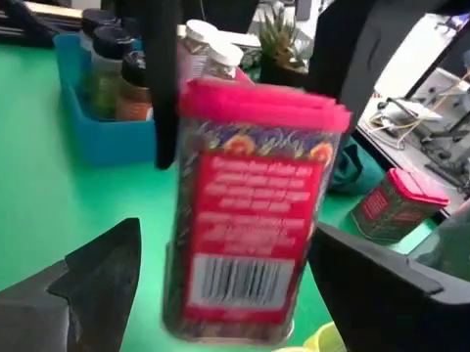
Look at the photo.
After a pan to centre the red spice tin at (404, 200) that stops halfway, on which side of centre does the red spice tin at (404, 200) remain, left or right?
right
With pixel x increasing to the right, is the blue tray at (117, 143)'s x-coordinate minus the image centre's x positive or negative?
negative
